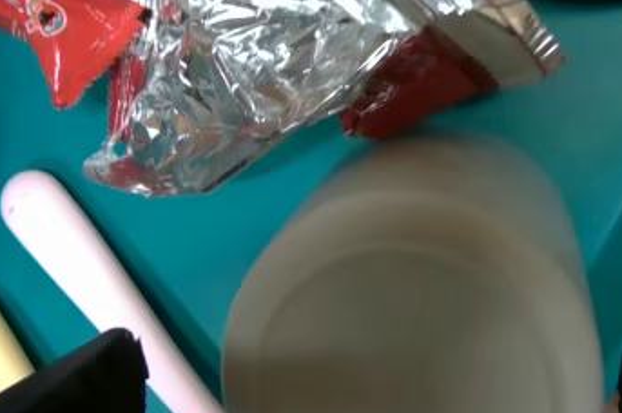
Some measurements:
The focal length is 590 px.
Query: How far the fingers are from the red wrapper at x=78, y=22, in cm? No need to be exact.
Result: 13
